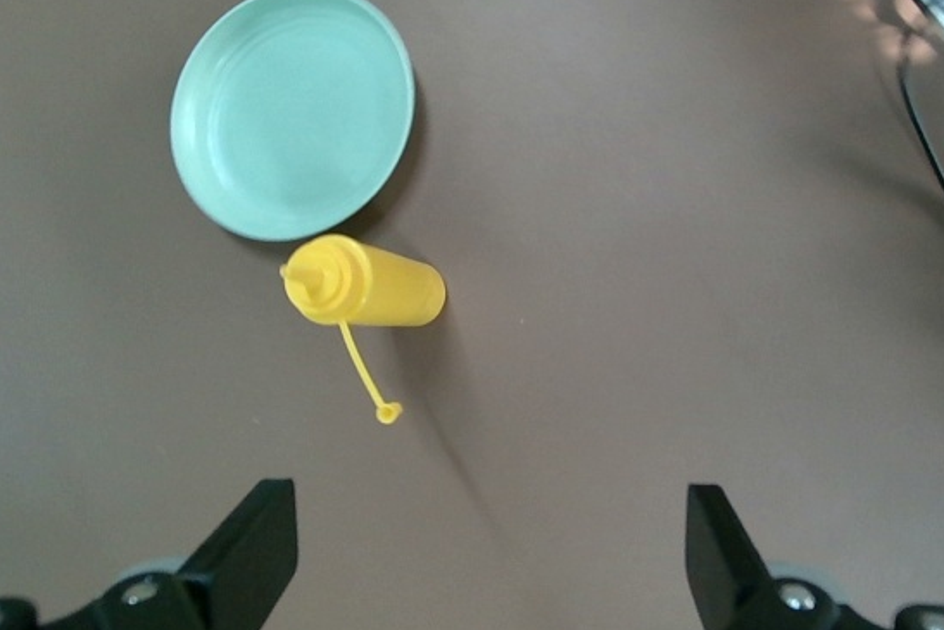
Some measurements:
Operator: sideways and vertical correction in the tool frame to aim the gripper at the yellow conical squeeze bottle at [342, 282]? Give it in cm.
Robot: It's 9.0 centimetres left and 2.4 centimetres up.
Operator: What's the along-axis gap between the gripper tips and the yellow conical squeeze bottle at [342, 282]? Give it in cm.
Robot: Looks like 18.7 centimetres.
